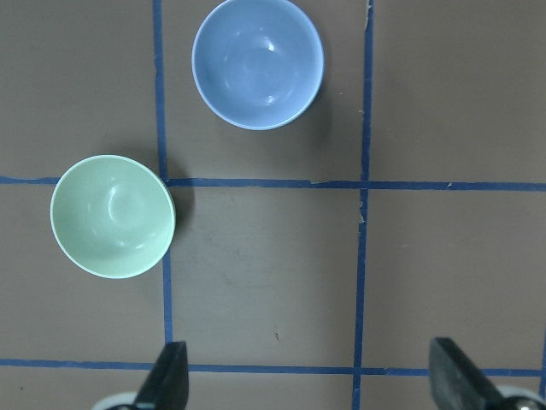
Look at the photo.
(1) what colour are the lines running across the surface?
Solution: dark blue
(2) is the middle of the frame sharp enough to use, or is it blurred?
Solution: It's reasonably sharp, with the surface and lines clearly visible.
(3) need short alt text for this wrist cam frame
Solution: Two pastel bowls on a grey-brown surface marked with a grid of lines, with dark gripper tips at the bottom edge.
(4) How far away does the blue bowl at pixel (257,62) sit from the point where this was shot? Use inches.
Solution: I'd estimate 17.5 inches.
